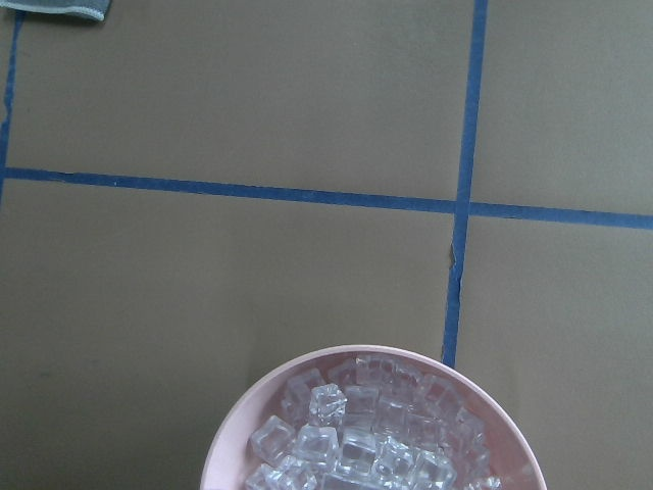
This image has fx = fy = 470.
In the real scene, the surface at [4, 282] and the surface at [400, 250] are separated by 35 centimeters, point to point.
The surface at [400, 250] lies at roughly 37 centimeters from the camera.
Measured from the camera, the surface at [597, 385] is 34 centimeters away.
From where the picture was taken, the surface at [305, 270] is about 38 centimeters away.
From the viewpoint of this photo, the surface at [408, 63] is 38 centimeters away.
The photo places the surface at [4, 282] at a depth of 42 centimeters.
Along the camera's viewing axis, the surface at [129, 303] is 40 centimeters out.
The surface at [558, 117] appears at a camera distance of 36 centimeters.
